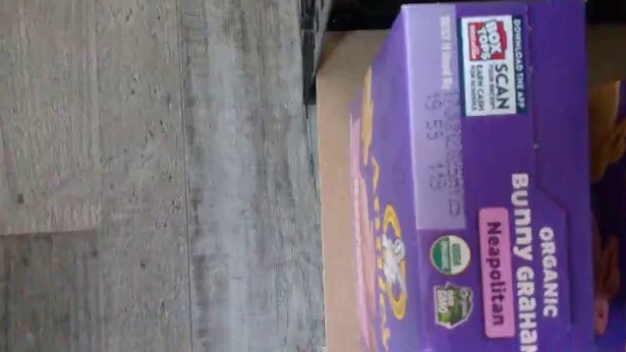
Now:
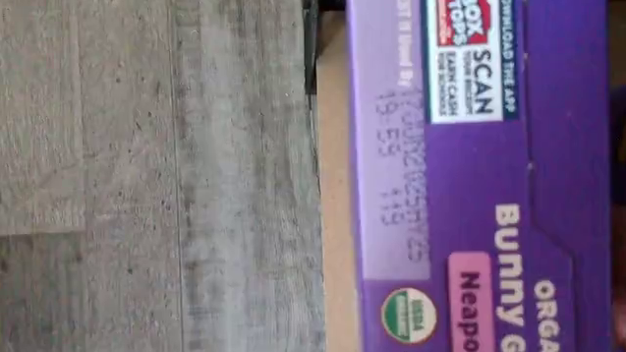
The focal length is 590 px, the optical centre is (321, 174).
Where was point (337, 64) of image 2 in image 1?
[334, 77]
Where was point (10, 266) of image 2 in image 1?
[31, 262]
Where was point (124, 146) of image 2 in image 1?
[137, 152]
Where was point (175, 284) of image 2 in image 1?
[184, 277]
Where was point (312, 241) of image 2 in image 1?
[308, 237]
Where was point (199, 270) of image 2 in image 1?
[205, 264]
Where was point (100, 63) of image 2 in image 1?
[116, 76]
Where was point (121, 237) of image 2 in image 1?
[134, 234]
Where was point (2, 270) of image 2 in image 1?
[24, 265]
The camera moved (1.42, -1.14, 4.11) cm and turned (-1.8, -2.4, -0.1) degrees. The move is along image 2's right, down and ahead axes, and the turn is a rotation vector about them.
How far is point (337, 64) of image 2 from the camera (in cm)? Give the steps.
Match in image 1: (334, 77)
Lens distortion: small
With the camera's turn undone = (334, 77) rotated by (1.8, 2.4, 0.1) degrees = (359, 58)
Shift in x = 359 - 337 = 22 px
Pixels from centre = 359 - 321 = 38 px
Depth = (focal length * move right - pixels from centre * move ahead) / shift = (590 * 1.42 - 38 * 4.11) / 22 = (837.8 - 156.18) / 22 = 681.62 / 22 = 31.0 cm
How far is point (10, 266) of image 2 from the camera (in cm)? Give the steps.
Match in image 1: (31, 262)
Lens distortion: small
With the camera's turn undone = (31, 262) rotated by (1.8, 2.4, 0.1) degrees = (62, 241)
Shift in x = 62 - 10 = 52 px
Pixels from centre = 62 - 321 = -259 px
Depth = (focal length * move right - pixels from centre * move ahead) / shift = (590 * 1.42 - (-259) * 4.11) / 52 = (837.8 - (-1064.49)) / 52 = 1902.29 / 52 = 36.6 cm
